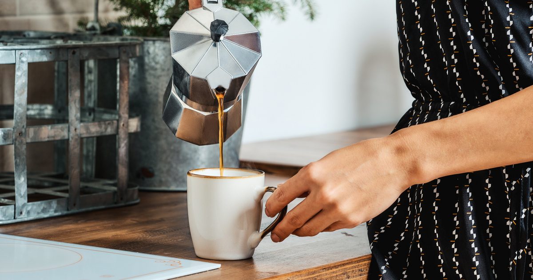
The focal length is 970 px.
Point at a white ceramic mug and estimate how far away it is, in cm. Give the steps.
Pixel: (226, 211)
Edge pixels: (225, 168), (227, 259)
Apparent size = √((227 - 225)² + (259 - 168)²) = 91 px
Actual size ≈ 10.0 cm
Depth = focal length × actual size / apparent size = 970 × 10.0 / 91 = 106.6 cm
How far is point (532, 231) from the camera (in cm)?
107.9
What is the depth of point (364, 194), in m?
1.028
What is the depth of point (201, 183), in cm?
105.0
